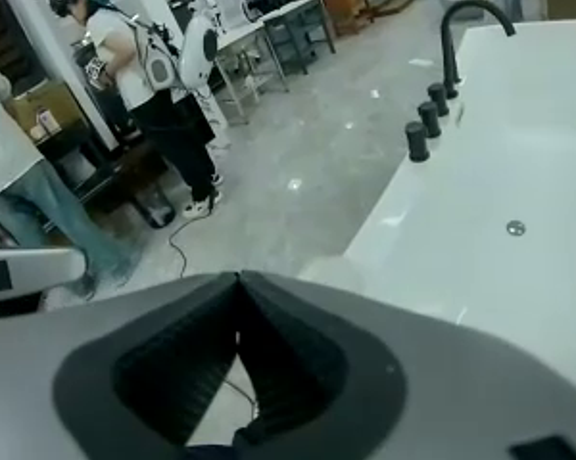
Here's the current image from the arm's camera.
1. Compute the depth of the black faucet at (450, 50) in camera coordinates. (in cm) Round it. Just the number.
67
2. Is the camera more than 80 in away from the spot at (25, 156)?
No
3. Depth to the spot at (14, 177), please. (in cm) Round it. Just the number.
94
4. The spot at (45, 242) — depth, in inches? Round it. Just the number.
49
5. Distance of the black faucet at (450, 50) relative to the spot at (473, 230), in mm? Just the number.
533
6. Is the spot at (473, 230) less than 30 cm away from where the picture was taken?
No
